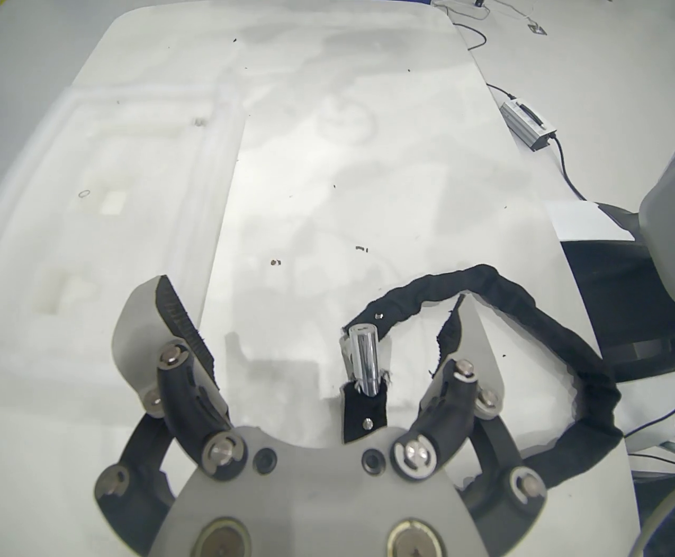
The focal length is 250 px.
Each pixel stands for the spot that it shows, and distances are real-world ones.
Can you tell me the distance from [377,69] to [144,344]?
0.439 meters

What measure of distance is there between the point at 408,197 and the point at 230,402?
9.89 inches

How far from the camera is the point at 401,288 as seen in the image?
21.4 centimetres

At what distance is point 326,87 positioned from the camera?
13.06 inches

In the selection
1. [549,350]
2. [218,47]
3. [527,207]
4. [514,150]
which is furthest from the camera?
[218,47]

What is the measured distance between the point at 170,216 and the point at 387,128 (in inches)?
10.29

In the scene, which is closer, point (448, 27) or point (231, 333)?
point (231, 333)

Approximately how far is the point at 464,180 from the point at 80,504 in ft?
1.430

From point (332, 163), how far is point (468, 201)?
0.152m

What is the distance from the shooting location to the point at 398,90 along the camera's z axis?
1.114 ft

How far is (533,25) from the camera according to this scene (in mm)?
1727

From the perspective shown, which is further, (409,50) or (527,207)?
(409,50)

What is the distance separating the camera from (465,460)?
179 mm

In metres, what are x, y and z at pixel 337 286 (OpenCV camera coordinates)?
(0.000, 0.007, 0.225)

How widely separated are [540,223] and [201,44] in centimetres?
52.0

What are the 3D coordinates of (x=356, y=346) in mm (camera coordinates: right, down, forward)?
(12, 44, 167)

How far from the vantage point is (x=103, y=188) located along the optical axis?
8.40 inches

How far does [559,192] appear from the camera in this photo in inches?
43.98

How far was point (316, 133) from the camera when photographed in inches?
11.67

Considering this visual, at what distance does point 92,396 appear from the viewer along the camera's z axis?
15.8cm

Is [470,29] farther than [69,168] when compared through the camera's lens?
Yes

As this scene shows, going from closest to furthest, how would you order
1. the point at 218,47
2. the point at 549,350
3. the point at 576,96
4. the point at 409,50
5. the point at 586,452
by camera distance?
the point at 586,452
the point at 549,350
the point at 218,47
the point at 409,50
the point at 576,96

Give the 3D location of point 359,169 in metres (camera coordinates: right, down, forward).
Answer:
(0.024, -0.119, 0.280)
